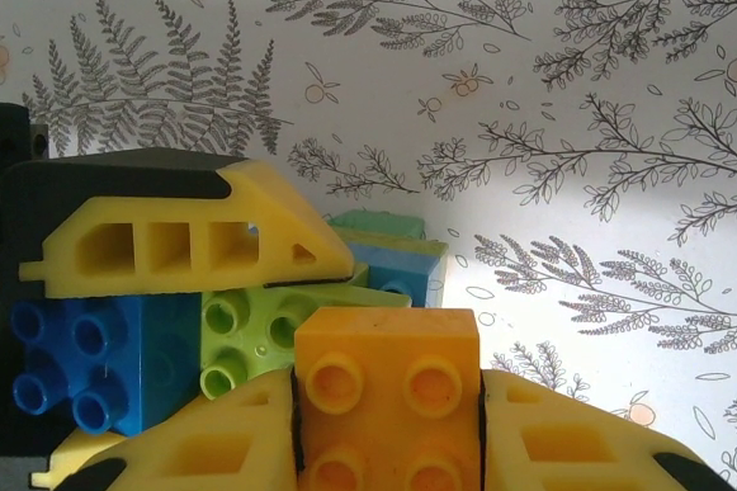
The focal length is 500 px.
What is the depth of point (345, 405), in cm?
8.1
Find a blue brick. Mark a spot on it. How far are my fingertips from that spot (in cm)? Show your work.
Where the fingertips would meet: at (388, 398), depth: about 9.3 cm
Blue brick: at (114, 359), depth: about 10.2 cm
Forward = object depth - fingertip depth = 10.2 - 9.3 = 0.9 cm
Right of the fingertips: about -5.7 cm
Down from the fingertips: about -0.4 cm
Distance = sqrt(forward^2 + right^2 + down^2) = sqrt(0.9^2 + (-5.7)^2 + (-0.4)^2) = 5.8 cm
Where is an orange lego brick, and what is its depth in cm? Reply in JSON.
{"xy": [387, 376], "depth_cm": 8.2}
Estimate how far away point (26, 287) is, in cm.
9.0
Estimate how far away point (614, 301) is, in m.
0.190
